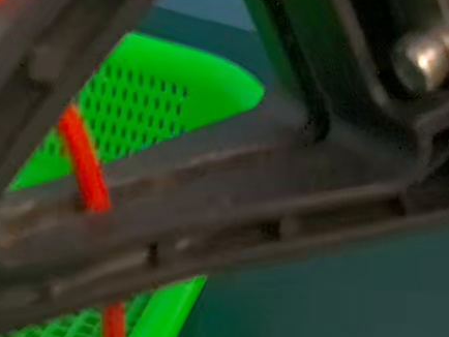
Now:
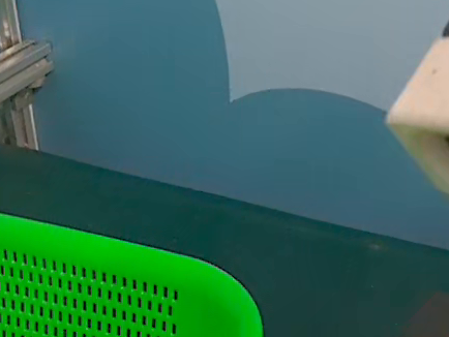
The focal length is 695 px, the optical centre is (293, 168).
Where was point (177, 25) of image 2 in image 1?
out of view
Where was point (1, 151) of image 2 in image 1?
out of view
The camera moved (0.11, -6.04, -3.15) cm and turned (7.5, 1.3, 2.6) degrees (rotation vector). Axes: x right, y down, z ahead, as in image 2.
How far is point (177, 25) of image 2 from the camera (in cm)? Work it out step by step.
In image 1: out of view, so can't triangulate
Depth by eye ≈ 67.2 cm
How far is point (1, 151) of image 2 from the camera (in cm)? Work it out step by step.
In image 1: out of view, so can't triangulate
Depth by eye ≈ 70.4 cm
